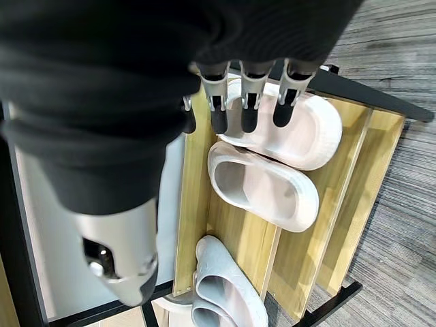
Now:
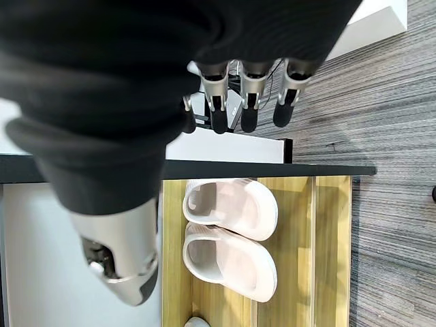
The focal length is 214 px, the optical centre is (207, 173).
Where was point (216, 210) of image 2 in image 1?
[252, 133]
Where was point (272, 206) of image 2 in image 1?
[336, 130]
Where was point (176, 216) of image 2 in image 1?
[199, 138]
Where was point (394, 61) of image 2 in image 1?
out of view
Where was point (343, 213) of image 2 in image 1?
[381, 160]
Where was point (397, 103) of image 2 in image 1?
out of view
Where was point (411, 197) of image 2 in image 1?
out of view
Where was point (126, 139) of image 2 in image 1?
on the gripper
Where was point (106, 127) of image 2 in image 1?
on the gripper
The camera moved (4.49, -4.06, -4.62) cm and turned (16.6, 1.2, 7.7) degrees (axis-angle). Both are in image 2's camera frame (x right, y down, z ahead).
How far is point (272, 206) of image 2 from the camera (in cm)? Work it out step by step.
Same point in image 1: (336, 130)
Lens distortion: small
Without the rotation = (336, 130) rotated by (-16.6, -1.2, -7.7) degrees = (324, 177)
Shift in x = 324 − 272 = 52 px
Pixels from centre = 324 − 207 = 117 px
Depth = (focal length × move right − pixels from centre × move ahead) / shift = (214 × 4.49 − 117 × (-4.62)) / 52 = (960.86 − (-540.54)) / 52 = 1501.4 / 52 = 28.9 cm
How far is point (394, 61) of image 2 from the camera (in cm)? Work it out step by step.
Same point in image 1: out of view, so can't triangulate
Estimated depth ≈ 51.4 cm
